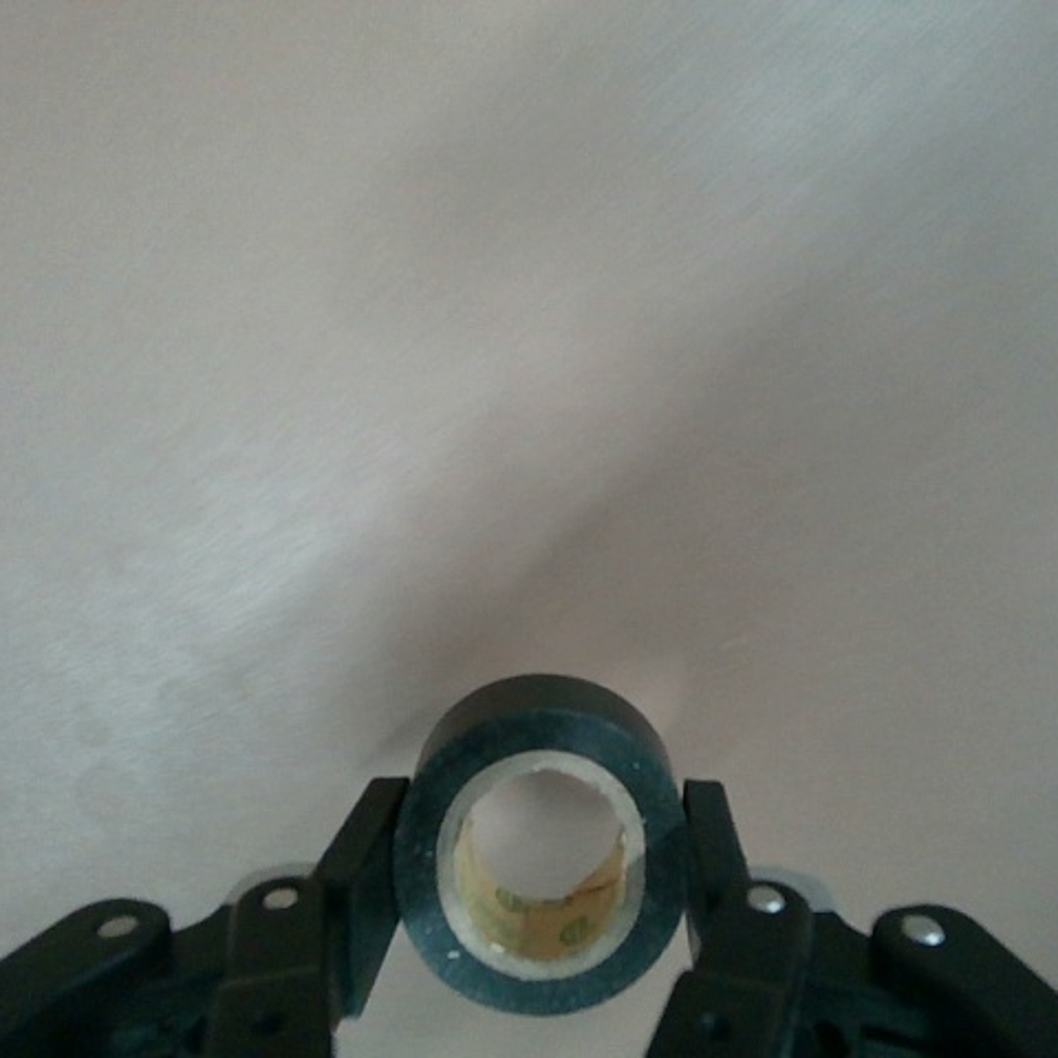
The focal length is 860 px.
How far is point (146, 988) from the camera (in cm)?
10.4
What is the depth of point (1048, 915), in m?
0.201
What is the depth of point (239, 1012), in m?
0.086
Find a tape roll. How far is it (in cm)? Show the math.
Position in the image: (519, 953)
Edges: (540, 675), (540, 1012)
Size in pixels = 1012 − 675 = 337 px
True size ≈ 5.6 cm
Distance = focal length × true size / size in pixels = 860 × 5.6 / 337 = 14.3 cm
